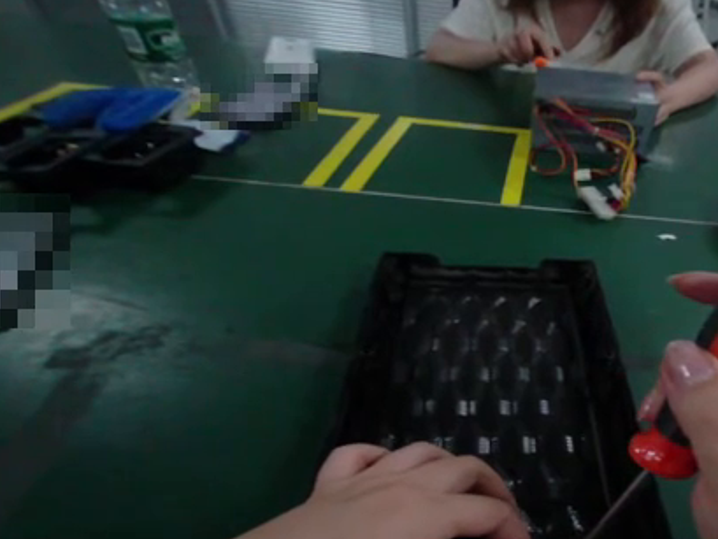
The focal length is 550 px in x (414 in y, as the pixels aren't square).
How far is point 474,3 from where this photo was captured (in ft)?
3.732

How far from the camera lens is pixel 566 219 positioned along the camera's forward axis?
58.5 centimetres

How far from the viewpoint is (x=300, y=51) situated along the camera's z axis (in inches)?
42.57

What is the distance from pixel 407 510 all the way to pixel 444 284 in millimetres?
294

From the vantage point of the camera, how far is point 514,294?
1.516 feet

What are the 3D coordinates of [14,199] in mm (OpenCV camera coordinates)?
(-351, -86, 787)

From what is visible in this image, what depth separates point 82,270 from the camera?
1.865 ft

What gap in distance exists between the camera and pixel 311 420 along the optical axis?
1.133 ft

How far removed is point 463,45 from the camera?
109.2 centimetres

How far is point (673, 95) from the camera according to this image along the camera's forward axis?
79.6cm

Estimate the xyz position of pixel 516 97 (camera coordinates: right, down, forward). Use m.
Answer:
(0.291, -0.415, 1.060)

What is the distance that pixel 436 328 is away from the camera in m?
0.432

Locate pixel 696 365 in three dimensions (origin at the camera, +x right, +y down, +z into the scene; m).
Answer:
(0.091, 0.033, 0.129)

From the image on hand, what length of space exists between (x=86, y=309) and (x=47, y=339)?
0.127ft
